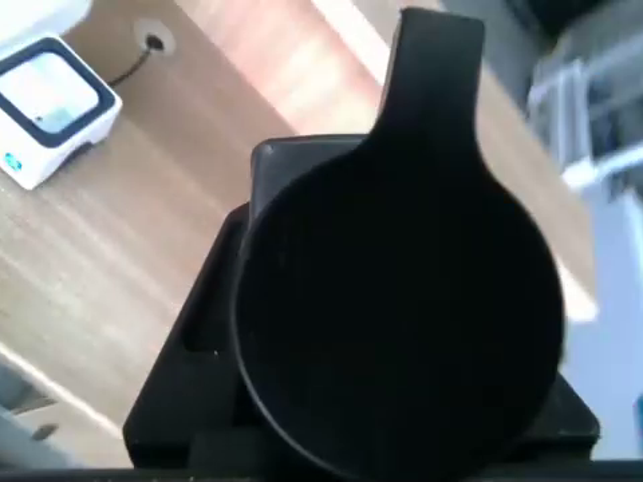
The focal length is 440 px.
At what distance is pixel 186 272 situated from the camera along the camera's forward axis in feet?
1.54

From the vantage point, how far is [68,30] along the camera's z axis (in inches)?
16.67

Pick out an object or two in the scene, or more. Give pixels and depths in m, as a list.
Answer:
- package (32, 110): 0.348 m

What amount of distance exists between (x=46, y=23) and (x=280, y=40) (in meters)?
0.25

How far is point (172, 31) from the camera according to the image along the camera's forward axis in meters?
0.55

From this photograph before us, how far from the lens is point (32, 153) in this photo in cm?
35.2

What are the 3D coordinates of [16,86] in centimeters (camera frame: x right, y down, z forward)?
(-25.5, -13.0, 34.4)

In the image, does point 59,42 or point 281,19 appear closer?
point 59,42

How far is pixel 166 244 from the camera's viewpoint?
0.46 m

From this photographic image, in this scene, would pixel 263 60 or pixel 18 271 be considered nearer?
pixel 18 271

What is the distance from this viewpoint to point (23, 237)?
36.9 cm

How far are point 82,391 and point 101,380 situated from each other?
0.058 feet

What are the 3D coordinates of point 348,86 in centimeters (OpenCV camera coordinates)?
(3.2, -18.4, 52.3)

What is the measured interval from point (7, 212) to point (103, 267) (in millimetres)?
95

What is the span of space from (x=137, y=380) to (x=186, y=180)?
228mm

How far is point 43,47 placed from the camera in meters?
0.37

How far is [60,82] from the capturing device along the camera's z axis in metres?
0.37
